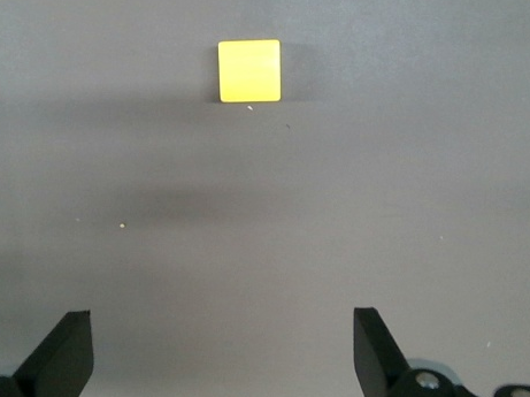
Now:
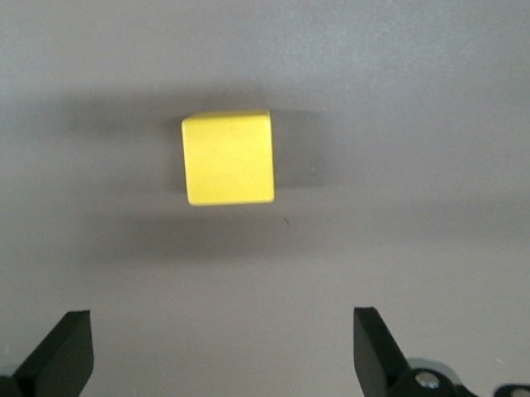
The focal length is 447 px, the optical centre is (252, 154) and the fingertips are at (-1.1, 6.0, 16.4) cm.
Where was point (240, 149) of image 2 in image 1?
[258, 63]
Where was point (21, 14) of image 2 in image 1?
out of view
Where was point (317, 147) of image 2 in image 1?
[312, 71]
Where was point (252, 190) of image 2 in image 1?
[265, 93]
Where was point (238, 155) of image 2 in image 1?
[256, 69]
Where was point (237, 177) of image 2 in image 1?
[255, 83]
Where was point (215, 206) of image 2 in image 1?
[238, 104]
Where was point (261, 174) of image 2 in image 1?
[272, 81]
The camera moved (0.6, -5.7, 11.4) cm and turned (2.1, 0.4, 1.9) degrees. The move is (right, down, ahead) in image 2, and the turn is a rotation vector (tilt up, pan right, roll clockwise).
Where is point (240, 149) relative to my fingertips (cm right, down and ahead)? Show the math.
Same point in image 1: (258, 63)
Lens distortion: small
Without the rotation = (258, 63) rotated by (-2.1, -0.4, -1.9) degrees = (252, 80)
Parallax in y = 80 - 149 = -69 px
Pixels from centre = 80 - 154 = -74 px
Depth = (focal length · move down - pixels from centre · move ahead) / parallax = (447 · (-5.7) - (-74) · 11.4) / (-69) = (-2547.9 - (-843.6)) / (-69) = -1704.3 / (-69) = 24.7 cm
Right of the camera = (x - centre x) · depth / focal length = (240 - 252) · 24.7 / 447 = -0.7 cm
Down from the camera = (y - centre y) · depth / focal length = (149 - 154) · 24.7 / 447 = -0.3 cm
Offset = (right, down, depth) - fingertips = (-0.7, -0.3, 24.7) - (-1.1, 6.0, 16.4) = (0.4, -6.3, 8.3) cm
Between the fingers? no
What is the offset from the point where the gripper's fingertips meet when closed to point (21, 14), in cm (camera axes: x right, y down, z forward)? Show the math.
Same point in image 1: out of view, so can't triangulate
Depth by eye ≈ 28.6 cm
Right of the camera ≈ -15.0 cm
Down from the camera ≈ -9.1 cm
Offset = (right, down, depth) - fingertips = (-15.0, -9.1, 28.6) - (-1.1, 6.0, 16.4) = (-13.9, -15.1, 12.2) cm
Between the fingers? no
